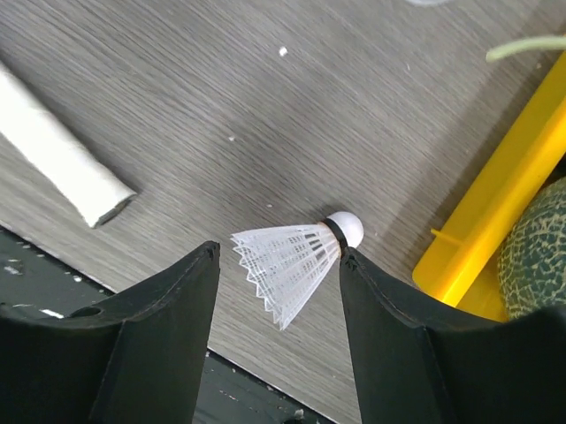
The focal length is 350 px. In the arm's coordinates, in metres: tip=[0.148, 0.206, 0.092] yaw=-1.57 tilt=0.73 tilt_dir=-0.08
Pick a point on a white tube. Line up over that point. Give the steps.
White tube: at (30, 127)
Where the gripper would land: (272, 228)
Error right in the image ≈ -0.132 m
Error up in the image ≈ 0.057 m
Image right, in the arm's axes = (cos(yaw), sin(yaw)) = (cos(-1.57), sin(-1.57)) = (0.001, -1.000)
Image up, in the arm's axes = (-sin(yaw), cos(yaw)) = (1.000, 0.001)
Move = error right * image right + error up * image up = -0.132 * (0.001, -1.000) + 0.057 * (1.000, 0.001) = (0.057, 0.132) m
New position = tip + move = (0.148, 0.206) + (0.057, 0.132) = (0.205, 0.338) m
Distance to move = sqrt(0.057^2 + 0.132^2) = 0.144 m
Already lined up (within 0.02 m)? 0.144 >= 0.02, so no
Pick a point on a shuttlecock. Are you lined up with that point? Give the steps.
Shuttlecock: at (286, 260)
Where the gripper would land: (272, 228)
Error right in the image ≈ 0.008 m
Error up in the image ≈ -0.016 m
Image right, in the arm's axes = (cos(yaw), sin(yaw)) = (cos(-1.57), sin(-1.57)) = (0.001, -1.000)
Image up, in the arm's axes = (-sin(yaw), cos(yaw)) = (1.000, 0.001)
Move = error right * image right + error up * image up = 0.008 * (0.001, -1.000) + (-0.016) * (1.000, 0.001) = (-0.016, -0.008) m
New position = tip + move = (0.148, 0.206) + (-0.016, -0.008) = (0.132, 0.198) m
Distance to move = sqrt((-0.016)^2 + (-0.008)^2) = 0.018 m
Lined up (within 0.02 m)? 0.018 < 0.02, so yes
